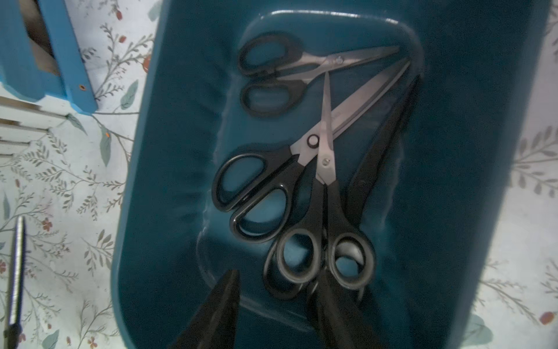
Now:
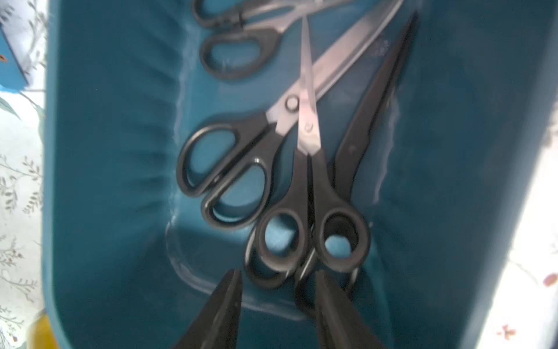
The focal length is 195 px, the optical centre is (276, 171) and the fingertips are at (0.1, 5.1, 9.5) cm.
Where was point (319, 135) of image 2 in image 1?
[334, 169]
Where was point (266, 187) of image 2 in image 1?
[286, 208]
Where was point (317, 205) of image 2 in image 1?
[330, 228]
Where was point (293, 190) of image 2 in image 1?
[310, 213]
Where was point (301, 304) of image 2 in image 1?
[311, 319]
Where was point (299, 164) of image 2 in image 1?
[316, 192]
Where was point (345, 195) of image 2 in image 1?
[355, 221]
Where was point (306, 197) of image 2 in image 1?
[321, 220]
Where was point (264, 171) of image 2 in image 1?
[286, 195]
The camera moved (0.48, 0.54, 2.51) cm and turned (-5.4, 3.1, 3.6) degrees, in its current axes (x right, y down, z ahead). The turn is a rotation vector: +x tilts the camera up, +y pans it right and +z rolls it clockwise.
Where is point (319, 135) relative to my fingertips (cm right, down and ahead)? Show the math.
In image 1: (334, 169)
Lens distortion: small, but non-square pixels can throw off triangulation
Depth by eye ≈ 11.8 cm
Right of the camera ≈ 2.6 cm
Down from the camera ≈ -2.0 cm
Offset = (right, down, depth) - fingertips = (2.6, -2.0, 11.8) - (0.1, 5.1, 9.5) = (2.5, -7.1, 2.3) cm
If I closed now, would that point be between the fingertips? no
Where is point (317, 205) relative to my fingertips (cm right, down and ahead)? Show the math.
In image 1: (330, 228)
Lens distortion: small
Without the rotation = (330, 228) rotated by (5.4, -3.1, -3.6) degrees = (321, 205)
Disparity in x = 321 - 317 = 4 px, too small to triangulate
Depth by eye ≈ 11.4 cm
Right of the camera ≈ 2.4 cm
Down from the camera ≈ 1.8 cm
Offset = (right, down, depth) - fingertips = (2.4, 1.8, 11.4) - (0.1, 5.1, 9.5) = (2.3, -3.3, 1.9) cm
If I closed now, would that point be between the fingertips? no
